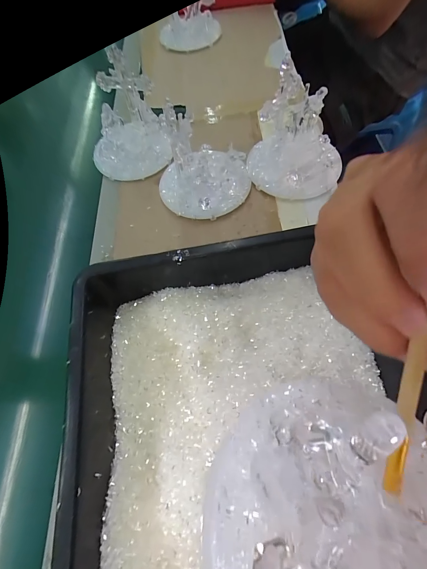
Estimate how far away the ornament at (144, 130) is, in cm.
40.1
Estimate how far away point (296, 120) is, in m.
0.301
